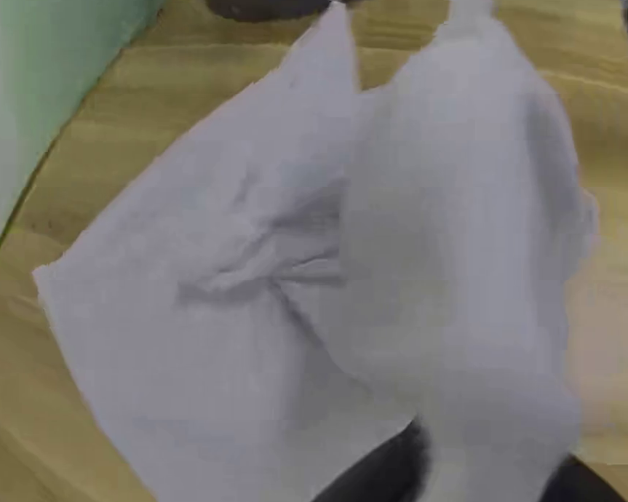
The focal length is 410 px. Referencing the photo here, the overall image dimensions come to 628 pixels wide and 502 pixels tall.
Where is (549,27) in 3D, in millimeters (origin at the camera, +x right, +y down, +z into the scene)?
(273, -287, 406)

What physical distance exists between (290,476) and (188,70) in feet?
1.564

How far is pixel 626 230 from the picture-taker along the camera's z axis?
0.272 m

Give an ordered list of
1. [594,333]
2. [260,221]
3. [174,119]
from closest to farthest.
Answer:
[594,333] → [260,221] → [174,119]

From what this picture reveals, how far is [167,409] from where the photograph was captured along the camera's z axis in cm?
30.0

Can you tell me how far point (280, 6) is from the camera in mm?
488

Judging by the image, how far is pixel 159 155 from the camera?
443 millimetres

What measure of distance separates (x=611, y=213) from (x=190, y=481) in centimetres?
39.8

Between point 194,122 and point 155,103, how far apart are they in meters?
0.088

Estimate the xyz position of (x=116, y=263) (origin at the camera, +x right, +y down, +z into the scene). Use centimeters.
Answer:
(-18.3, 1.2, 36.4)

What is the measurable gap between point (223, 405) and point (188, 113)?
1.059ft

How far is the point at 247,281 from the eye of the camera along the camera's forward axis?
0.326m

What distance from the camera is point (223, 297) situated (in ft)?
1.073

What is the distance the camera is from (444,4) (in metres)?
0.470

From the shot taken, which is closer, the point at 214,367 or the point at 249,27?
the point at 214,367

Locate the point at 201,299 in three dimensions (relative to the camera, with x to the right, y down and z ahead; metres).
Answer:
(-0.091, 0.038, 0.332)

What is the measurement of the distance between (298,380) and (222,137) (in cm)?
22.6

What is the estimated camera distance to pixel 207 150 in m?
0.378

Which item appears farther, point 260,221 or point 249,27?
point 249,27

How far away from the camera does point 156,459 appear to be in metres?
0.286

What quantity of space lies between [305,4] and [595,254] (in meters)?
0.457

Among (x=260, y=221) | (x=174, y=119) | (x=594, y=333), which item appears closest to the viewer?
(x=594, y=333)

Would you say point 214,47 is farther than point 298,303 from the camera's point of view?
Yes
